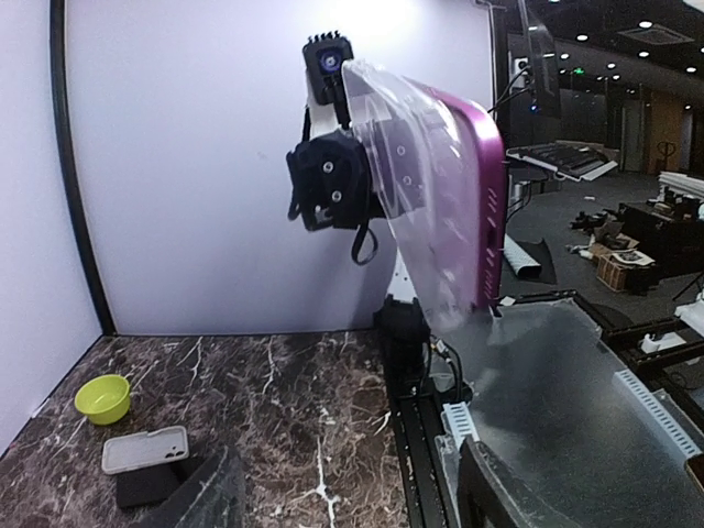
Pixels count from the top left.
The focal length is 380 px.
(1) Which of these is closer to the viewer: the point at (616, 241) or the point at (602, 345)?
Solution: point at (602, 345)
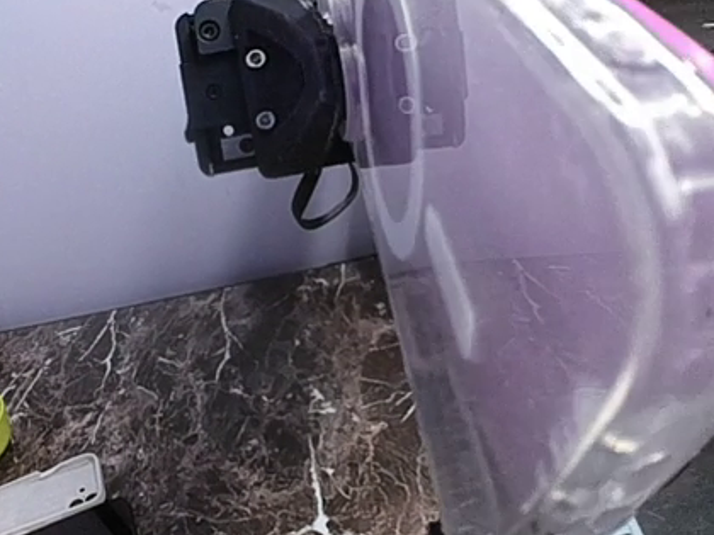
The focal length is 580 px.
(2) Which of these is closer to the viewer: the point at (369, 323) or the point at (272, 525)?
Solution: point at (272, 525)
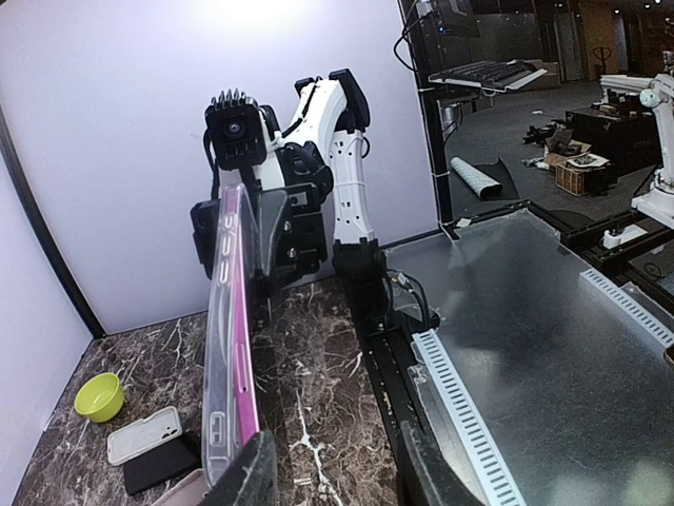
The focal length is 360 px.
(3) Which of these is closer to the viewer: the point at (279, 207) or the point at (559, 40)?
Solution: point at (279, 207)
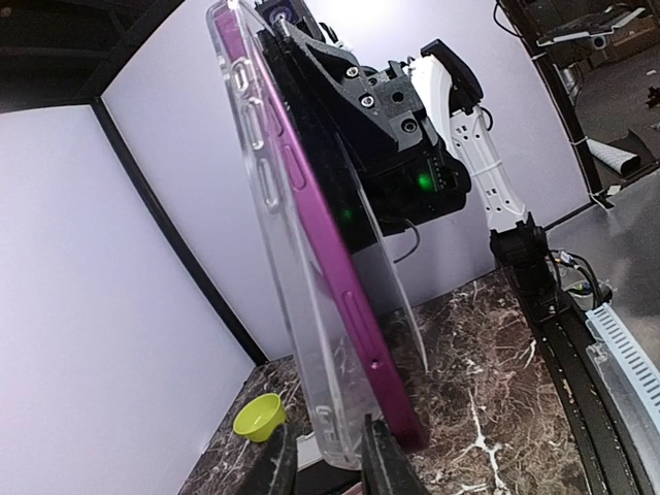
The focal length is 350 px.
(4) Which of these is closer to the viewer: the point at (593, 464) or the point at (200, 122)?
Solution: point at (593, 464)
